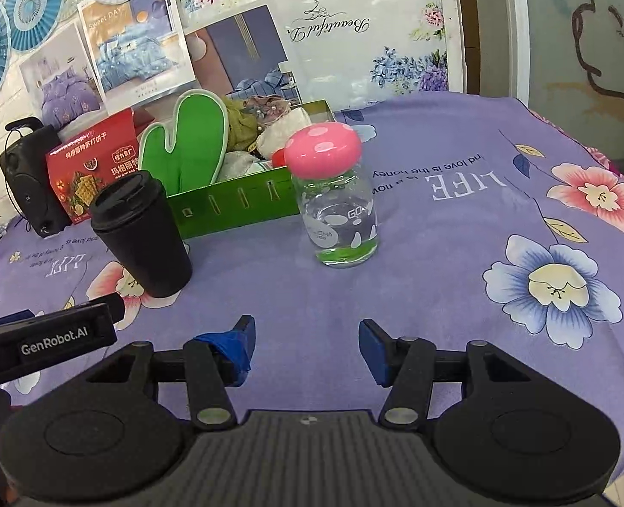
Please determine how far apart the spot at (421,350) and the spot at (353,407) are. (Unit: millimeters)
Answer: 128mm
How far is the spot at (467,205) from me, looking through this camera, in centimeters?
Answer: 33.1cm
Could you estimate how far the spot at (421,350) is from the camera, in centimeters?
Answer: 9.1cm
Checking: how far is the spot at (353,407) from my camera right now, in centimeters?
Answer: 19.5cm
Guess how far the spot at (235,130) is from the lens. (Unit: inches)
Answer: 16.0in
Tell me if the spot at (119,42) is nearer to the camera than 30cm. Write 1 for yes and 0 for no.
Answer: 0
